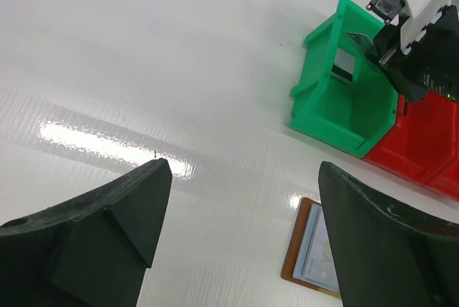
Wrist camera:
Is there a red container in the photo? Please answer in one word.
Yes
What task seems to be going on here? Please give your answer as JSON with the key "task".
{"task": "possibly sorting or placing items into bins on a table"}
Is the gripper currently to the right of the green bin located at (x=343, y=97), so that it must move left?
no
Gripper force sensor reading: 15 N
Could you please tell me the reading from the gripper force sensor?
15 N
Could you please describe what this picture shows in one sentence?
A robot gripper's two dark fingers are over a pale, shiny tabletop with a green bin and a red bin at the upper right, some black and white equipment above them, and a brown-edged item with a grey surface near the bottom.
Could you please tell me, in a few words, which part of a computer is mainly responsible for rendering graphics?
The graphics processing unit (GPU)
